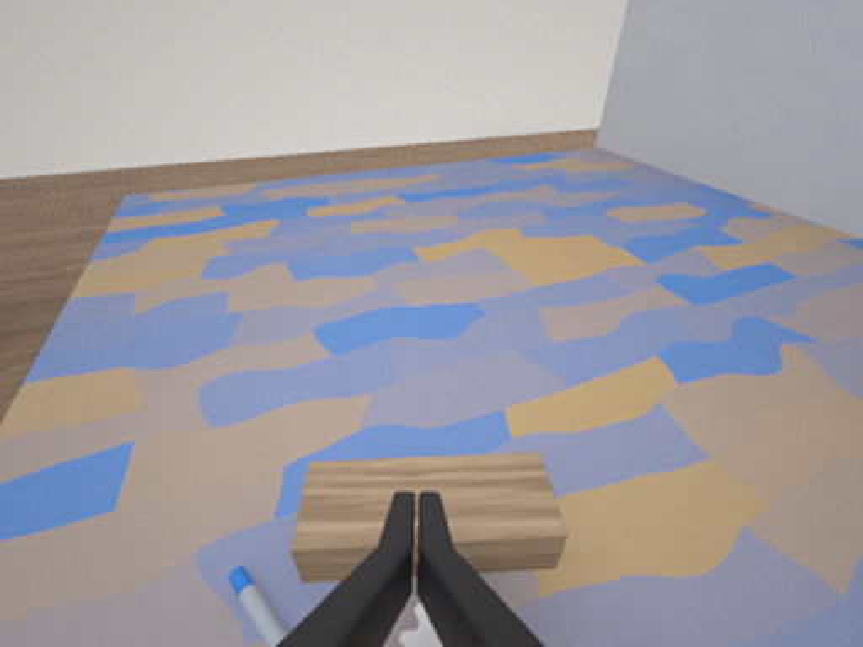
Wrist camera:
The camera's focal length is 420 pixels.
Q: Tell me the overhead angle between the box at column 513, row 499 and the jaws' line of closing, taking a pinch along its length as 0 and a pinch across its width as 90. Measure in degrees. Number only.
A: 3
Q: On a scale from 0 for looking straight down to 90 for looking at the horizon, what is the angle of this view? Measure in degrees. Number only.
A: 54
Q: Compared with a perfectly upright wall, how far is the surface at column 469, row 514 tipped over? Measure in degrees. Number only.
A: 90
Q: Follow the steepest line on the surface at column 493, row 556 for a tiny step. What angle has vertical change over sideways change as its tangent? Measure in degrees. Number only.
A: 90
